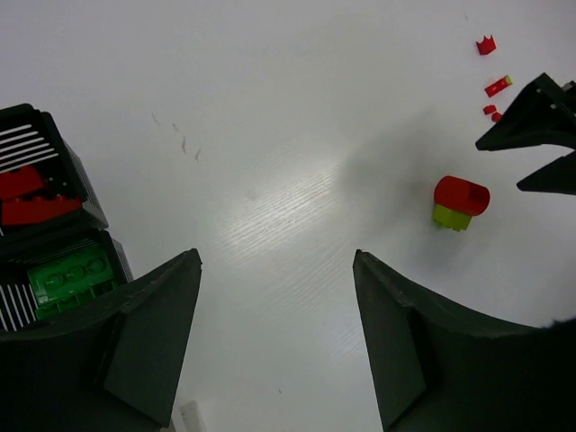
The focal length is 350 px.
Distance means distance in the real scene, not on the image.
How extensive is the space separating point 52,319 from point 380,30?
1.698ft

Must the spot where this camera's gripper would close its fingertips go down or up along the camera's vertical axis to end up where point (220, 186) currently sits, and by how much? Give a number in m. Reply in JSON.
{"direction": "up", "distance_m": 0.050}

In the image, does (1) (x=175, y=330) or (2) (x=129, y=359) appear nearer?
(2) (x=129, y=359)

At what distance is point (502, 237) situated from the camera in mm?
485

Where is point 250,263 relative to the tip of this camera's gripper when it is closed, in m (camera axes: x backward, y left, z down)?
(-0.224, 0.036, 0.031)

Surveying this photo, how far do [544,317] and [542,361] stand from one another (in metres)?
0.556

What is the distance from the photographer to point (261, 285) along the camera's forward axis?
0.373m

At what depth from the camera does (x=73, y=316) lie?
0.082m

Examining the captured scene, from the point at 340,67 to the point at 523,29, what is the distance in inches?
14.09

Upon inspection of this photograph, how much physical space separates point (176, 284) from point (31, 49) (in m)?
0.359

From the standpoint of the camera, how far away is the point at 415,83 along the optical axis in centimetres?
48.2

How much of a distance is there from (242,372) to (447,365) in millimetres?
327

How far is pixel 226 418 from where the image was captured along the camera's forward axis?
13.43 inches

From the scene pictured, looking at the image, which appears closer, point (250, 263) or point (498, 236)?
point (250, 263)

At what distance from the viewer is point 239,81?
40.3 centimetres

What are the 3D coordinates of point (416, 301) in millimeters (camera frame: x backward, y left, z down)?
(-90, -32, 22)

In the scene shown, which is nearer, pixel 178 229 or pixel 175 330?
pixel 175 330

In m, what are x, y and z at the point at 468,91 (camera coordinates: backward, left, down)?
(-0.510, -0.258, -0.183)

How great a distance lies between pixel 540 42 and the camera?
57.8 centimetres

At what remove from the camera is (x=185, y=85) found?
38.3 centimetres

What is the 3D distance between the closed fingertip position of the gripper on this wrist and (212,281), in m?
0.227

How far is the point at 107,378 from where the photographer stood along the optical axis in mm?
77

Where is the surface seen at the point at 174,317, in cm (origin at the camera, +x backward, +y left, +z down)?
(-11.9, 4.0, 3.4)

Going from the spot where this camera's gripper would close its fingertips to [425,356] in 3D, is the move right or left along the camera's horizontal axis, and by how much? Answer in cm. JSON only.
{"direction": "right", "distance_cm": 3.5}

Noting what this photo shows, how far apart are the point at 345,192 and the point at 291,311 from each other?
0.152 metres

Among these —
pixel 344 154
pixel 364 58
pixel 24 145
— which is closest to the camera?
pixel 24 145

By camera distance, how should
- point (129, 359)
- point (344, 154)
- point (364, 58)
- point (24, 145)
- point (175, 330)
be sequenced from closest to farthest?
1. point (129, 359)
2. point (175, 330)
3. point (24, 145)
4. point (344, 154)
5. point (364, 58)
